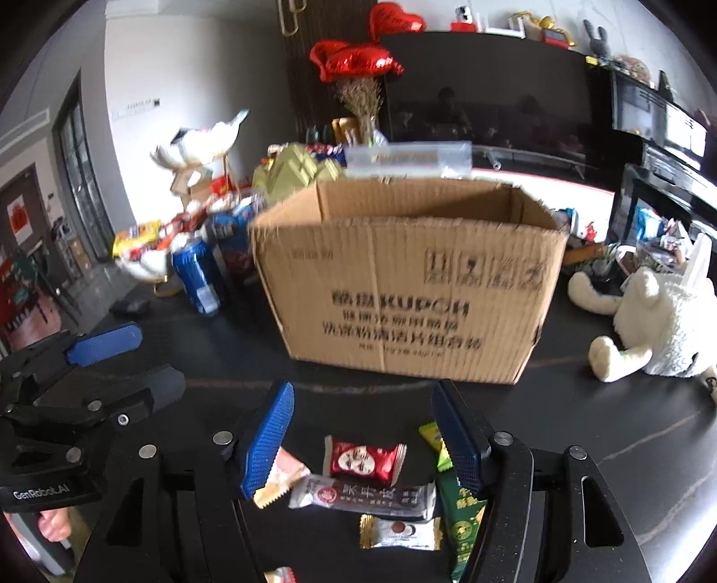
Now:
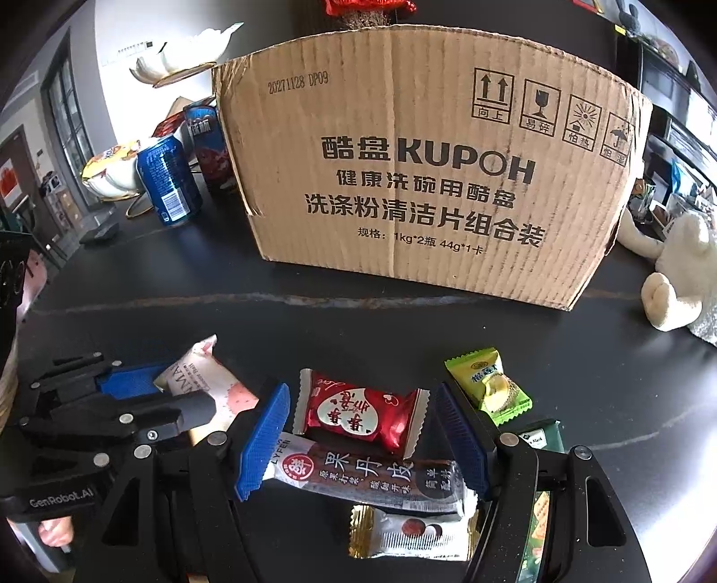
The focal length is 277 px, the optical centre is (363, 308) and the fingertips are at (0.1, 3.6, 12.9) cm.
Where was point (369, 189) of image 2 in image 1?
[364, 322]
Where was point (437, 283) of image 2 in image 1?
[414, 374]
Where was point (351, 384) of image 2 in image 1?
[357, 443]
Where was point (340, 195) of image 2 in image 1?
[345, 324]
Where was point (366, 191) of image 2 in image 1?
[362, 323]
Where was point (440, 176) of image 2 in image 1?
[408, 315]
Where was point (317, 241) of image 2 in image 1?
[331, 350]
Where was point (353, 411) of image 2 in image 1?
[359, 460]
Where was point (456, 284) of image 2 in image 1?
[428, 374]
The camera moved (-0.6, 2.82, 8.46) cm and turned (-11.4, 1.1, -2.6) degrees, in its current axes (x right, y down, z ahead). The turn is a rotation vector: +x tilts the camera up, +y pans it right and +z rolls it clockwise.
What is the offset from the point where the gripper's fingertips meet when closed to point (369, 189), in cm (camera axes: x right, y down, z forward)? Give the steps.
In image 1: (364, 322)
Lens distortion: too large to triangulate
Depth by eye ≈ 13.3 cm
Right of the camera ≈ 0.3 cm
Down from the camera ≈ -6.1 cm
From the fingertips = (right, down, depth) - fingertips = (0.3, -6.1, 13.3) - (0.1, 3.6, 12.9) = (0.2, -9.7, 0.4) cm
Between the fingers? no
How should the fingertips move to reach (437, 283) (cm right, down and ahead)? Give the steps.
In image 1: (414, 374)
Lens distortion: too large to triangulate
Depth by eye ≈ 16.9 cm
Right of the camera ≈ 4.7 cm
Down from the camera ≈ -1.6 cm
From the fingertips = (right, down, depth) - fingertips = (4.7, -1.6, 16.9) - (0.1, 3.6, 12.9) = (4.6, -5.2, 4.0) cm
Between the fingers? no
